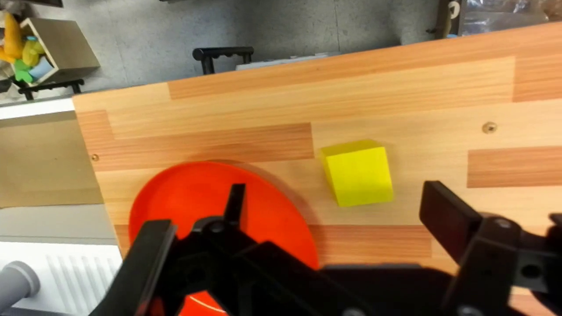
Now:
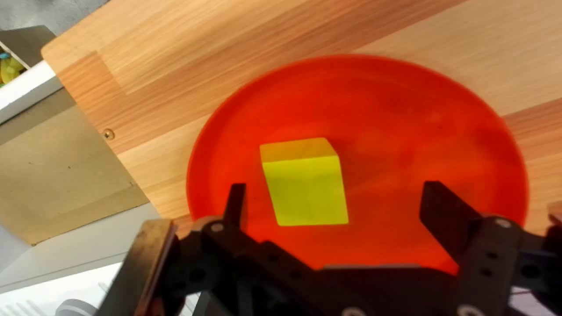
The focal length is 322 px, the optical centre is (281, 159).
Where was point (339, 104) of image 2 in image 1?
hidden
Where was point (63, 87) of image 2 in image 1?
hidden
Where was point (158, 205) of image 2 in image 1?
[109, 212]
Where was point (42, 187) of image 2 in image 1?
[27, 166]
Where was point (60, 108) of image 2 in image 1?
[67, 117]
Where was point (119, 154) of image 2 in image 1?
[96, 172]
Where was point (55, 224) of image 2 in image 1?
[24, 197]
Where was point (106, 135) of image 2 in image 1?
[93, 158]
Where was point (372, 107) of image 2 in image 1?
[254, 197]
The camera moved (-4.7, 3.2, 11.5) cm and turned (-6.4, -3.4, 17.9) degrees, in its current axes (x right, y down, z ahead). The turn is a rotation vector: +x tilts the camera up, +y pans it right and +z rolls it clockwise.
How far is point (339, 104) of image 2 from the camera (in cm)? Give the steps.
Same point in image 1: hidden, so can't triangulate
Depth ≈ 17.0 cm
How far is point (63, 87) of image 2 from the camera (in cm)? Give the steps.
Same point in image 1: hidden, so can't triangulate
Depth ≈ 29.2 cm
